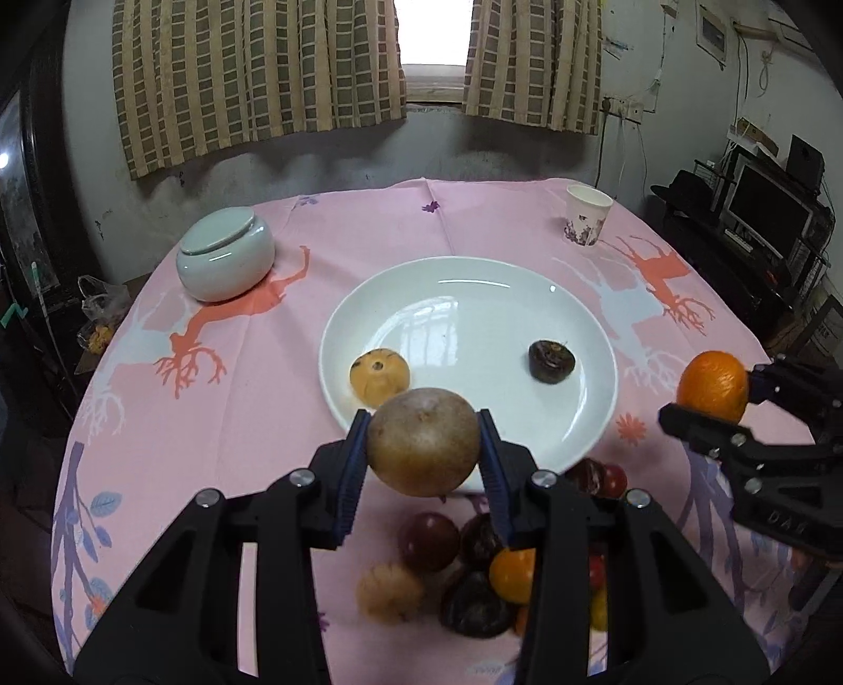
Drawing a vertical divider line midway between the brownish round fruit at (x=422, y=438) and the paper cup, which side of it is the brownish round fruit at (x=422, y=438) on, right or left?
=> left
Always grabbing the leftmost remaining item in view, which of the paper cup or the brownish round fruit at (x=422, y=438) gets picked second?
=> the paper cup
Would a student be correct in claiming the camera is closer to the brownish round fruit at (x=422, y=438) than to the paper cup?
=> yes
